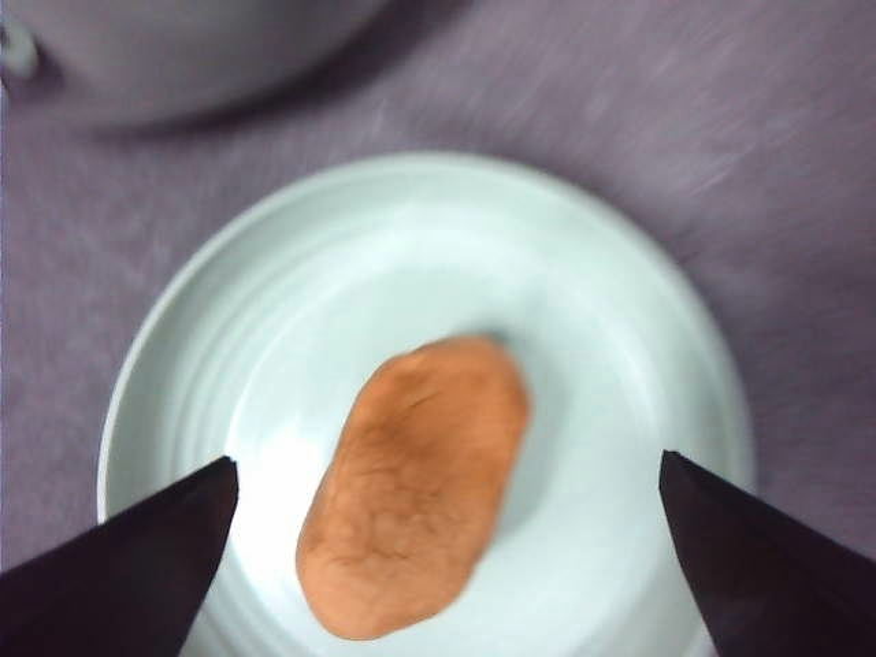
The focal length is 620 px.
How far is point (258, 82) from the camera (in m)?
0.199
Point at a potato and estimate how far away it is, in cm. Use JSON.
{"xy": [400, 523], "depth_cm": 16.0}
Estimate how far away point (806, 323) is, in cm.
21.6
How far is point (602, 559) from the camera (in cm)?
20.4
